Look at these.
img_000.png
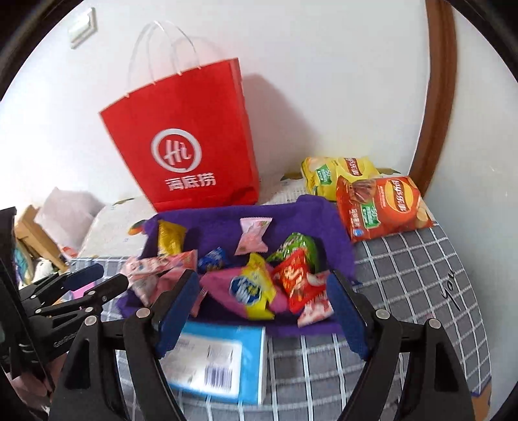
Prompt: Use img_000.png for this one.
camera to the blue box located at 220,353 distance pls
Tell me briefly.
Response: About 171 mm from the camera.

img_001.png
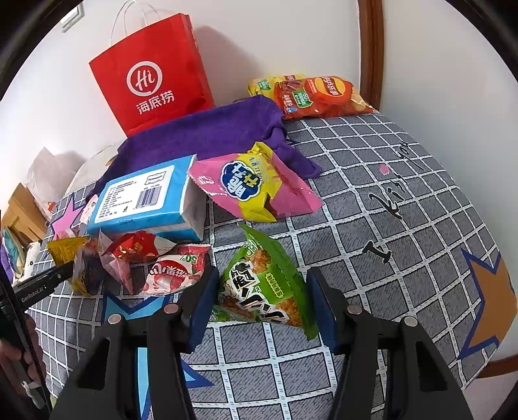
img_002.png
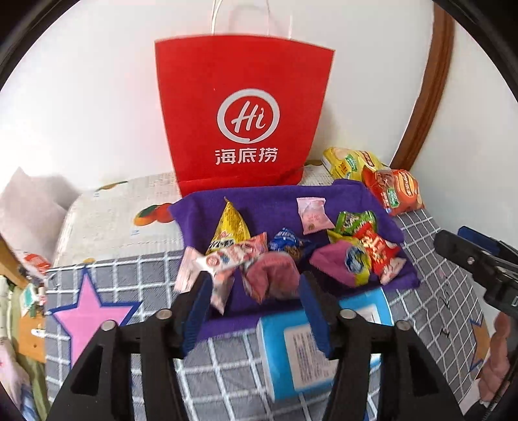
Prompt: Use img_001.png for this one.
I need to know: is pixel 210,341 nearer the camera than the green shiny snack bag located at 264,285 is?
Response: no

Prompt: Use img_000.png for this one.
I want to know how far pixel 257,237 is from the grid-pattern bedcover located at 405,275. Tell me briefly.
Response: It comes to 251 mm.

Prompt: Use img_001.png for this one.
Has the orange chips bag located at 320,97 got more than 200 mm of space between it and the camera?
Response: yes

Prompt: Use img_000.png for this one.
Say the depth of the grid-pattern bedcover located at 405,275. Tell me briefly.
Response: 251 mm from the camera.

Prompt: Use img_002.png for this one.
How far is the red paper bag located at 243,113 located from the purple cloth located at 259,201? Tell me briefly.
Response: That's roughly 144 mm.

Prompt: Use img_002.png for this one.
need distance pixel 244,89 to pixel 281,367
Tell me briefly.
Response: I'd say 301 mm.

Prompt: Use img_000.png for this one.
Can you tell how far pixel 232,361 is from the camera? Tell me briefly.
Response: About 165 mm.

